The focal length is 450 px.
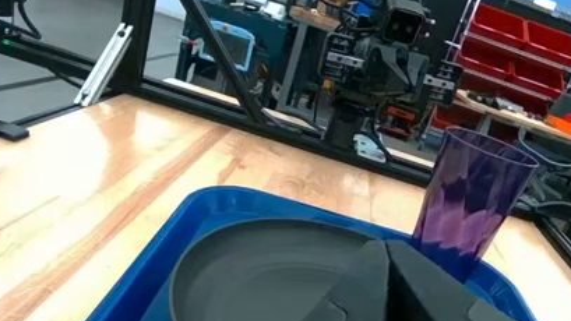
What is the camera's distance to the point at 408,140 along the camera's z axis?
3578 millimetres

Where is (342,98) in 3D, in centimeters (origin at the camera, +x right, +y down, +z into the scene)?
(9.4, -9.9, 72.0)

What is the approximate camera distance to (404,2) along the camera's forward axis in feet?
1.812

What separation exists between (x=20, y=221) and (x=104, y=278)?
0.094 meters

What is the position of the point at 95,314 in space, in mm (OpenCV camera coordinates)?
(-112, 92, 278)

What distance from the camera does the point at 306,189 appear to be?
58.8cm

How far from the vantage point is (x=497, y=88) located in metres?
3.558

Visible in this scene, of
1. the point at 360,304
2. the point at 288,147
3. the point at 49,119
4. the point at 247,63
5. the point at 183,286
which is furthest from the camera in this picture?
the point at 247,63

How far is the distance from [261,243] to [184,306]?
0.112m

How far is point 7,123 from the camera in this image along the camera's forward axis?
0.527 meters

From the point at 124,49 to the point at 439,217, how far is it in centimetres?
53.0

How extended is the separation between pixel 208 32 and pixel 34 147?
31.4cm

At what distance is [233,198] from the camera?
483 mm

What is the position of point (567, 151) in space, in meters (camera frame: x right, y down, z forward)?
(2.233, -0.076, 3.328)

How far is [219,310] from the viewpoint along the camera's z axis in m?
0.317

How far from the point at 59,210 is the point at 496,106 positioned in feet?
11.012

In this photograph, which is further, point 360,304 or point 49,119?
point 49,119

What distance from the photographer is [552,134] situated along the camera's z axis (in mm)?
2908

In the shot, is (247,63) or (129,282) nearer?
(129,282)

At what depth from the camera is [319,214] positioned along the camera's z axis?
50.0 cm

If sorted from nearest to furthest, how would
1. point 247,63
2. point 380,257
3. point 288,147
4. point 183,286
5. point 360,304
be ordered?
point 360,304, point 380,257, point 183,286, point 288,147, point 247,63

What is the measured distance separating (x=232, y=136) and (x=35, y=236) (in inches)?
14.20
